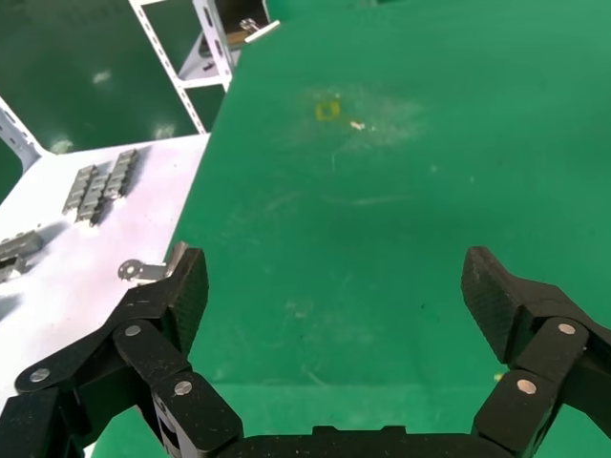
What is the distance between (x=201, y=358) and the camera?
1.183 ft

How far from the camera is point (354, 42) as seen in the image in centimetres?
64.4

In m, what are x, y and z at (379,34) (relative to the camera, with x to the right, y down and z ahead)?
(0.115, -0.301, 0.645)

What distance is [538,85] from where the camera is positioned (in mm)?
500

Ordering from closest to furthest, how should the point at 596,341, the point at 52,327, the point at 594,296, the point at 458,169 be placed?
the point at 596,341
the point at 594,296
the point at 458,169
the point at 52,327

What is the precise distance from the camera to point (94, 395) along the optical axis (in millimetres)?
97

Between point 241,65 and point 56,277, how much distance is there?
0.484 meters

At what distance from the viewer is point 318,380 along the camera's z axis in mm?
330

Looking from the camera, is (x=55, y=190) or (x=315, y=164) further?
(x=55, y=190)

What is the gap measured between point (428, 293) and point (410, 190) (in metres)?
0.123

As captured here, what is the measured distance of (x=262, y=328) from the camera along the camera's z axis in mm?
369

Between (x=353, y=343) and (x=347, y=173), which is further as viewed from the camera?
(x=347, y=173)

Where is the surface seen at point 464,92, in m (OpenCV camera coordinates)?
(0.199, -0.172, 0.521)

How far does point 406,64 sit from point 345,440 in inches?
23.23

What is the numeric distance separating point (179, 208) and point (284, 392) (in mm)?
518

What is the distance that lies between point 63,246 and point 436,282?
70.0 cm

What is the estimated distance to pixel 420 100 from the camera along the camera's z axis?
1.722ft

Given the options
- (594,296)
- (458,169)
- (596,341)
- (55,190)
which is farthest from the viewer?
(55,190)

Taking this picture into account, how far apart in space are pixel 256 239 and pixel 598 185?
0.336 metres

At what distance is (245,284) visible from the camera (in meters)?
0.402

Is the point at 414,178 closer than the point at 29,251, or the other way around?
the point at 414,178

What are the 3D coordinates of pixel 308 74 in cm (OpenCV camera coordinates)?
(0.5, -22.5, 60.9)

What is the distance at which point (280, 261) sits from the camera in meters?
0.412
